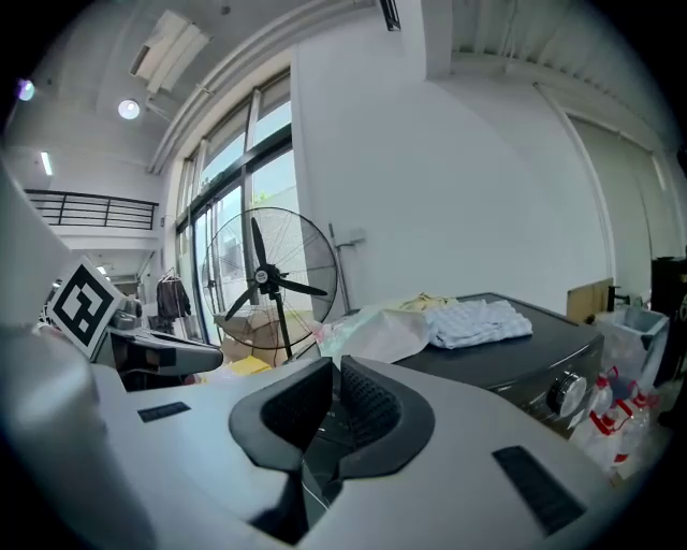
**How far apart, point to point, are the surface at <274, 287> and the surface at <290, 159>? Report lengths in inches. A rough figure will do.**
57

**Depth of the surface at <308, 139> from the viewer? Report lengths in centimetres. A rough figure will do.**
100

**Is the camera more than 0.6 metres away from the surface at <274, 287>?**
yes

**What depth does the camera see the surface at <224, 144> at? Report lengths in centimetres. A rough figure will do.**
189

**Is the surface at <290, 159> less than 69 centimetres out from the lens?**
no

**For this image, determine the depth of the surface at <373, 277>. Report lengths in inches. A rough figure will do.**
36

